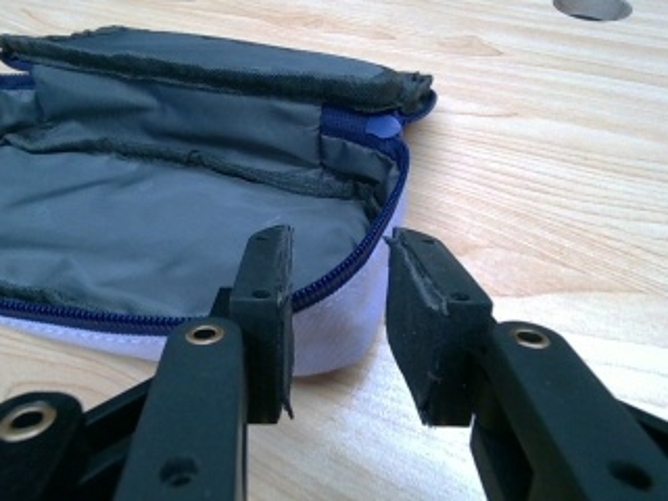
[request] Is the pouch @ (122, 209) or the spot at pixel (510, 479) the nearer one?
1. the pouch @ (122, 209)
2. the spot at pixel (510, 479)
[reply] 2. the spot at pixel (510, 479)
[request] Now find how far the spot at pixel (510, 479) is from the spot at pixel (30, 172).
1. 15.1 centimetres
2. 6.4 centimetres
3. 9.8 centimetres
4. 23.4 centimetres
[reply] 4. 23.4 centimetres
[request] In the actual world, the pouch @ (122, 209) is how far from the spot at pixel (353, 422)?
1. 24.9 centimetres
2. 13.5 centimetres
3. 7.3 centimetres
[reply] 2. 13.5 centimetres
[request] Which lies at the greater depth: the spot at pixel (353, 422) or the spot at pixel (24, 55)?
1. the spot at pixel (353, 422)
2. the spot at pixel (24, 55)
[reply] 2. the spot at pixel (24, 55)
